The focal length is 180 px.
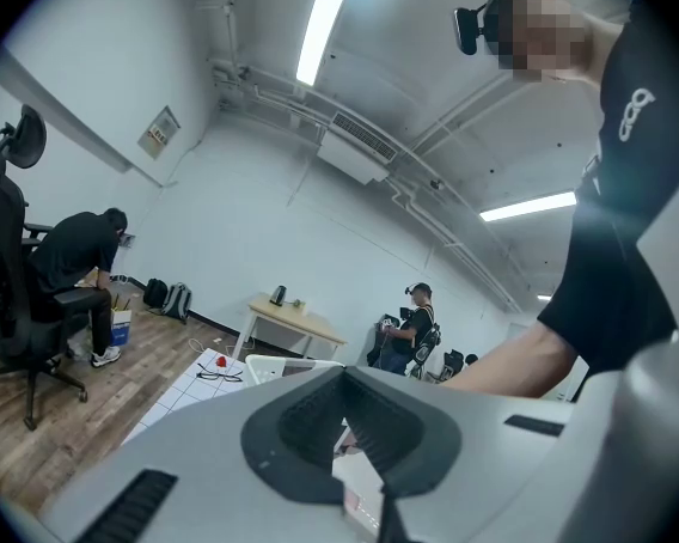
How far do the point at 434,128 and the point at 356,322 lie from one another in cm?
288.3

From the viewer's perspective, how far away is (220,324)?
2.209 metres

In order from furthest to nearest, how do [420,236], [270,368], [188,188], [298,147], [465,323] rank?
1. [465,323]
2. [420,236]
3. [298,147]
4. [188,188]
5. [270,368]

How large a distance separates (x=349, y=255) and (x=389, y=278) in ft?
2.624

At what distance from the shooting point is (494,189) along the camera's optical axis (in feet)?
7.535

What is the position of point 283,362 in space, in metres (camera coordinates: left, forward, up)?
(0.108, 0.317, -0.177)

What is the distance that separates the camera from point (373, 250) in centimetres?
292.4

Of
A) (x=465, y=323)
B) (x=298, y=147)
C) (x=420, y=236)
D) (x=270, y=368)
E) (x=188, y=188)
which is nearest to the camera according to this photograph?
(x=270, y=368)

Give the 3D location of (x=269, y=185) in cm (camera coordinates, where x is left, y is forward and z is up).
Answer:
(101.8, 242.7, 126.3)

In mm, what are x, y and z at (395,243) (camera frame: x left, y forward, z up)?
(-962, 3050, 493)

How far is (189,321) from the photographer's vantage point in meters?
1.916

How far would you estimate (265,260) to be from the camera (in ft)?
7.964

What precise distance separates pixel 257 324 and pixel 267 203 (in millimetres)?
1734

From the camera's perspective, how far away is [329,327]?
2.122 metres

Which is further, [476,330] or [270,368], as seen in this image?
[476,330]

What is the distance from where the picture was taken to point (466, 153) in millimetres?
2023

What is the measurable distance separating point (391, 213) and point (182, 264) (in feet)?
11.027

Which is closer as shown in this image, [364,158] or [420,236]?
[364,158]

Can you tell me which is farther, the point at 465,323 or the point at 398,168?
the point at 465,323

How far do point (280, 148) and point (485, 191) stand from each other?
11.214 ft

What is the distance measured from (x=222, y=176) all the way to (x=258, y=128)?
39.08 inches

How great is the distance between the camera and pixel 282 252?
2497mm

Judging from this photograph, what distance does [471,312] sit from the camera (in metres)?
3.711
